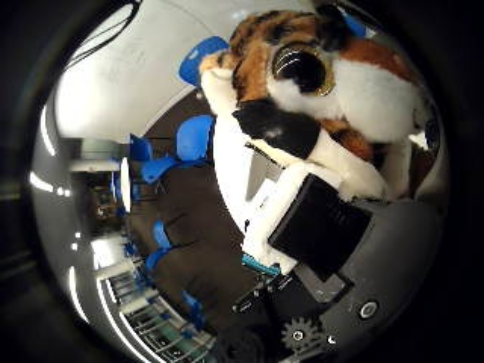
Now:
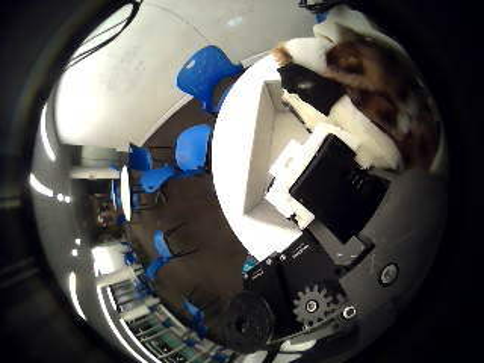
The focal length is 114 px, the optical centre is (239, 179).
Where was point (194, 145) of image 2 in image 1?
[195, 136]
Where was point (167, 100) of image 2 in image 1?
[168, 90]
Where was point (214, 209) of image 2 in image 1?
[214, 199]
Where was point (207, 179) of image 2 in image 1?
[208, 168]
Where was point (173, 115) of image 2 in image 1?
[174, 105]
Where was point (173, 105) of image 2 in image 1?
[174, 95]
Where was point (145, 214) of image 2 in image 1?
[145, 204]
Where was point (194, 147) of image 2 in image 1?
[195, 137]
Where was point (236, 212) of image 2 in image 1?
[237, 200]
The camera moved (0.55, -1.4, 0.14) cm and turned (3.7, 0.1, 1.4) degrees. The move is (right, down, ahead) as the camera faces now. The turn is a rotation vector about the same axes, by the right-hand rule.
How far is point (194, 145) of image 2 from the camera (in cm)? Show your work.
In image 1: (195, 136)
Lens distortion: small
With the camera's turn undone = (195, 136) rotated by (-3.7, -0.1, -1.4) degrees = (195, 145)
Disparity in x = 195 - 194 = 1 px, too small to triangulate
Depth ≈ 98.6 cm
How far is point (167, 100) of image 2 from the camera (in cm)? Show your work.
In image 1: (168, 90)
Lens distortion: too large to triangulate
Depth ≈ 172.2 cm
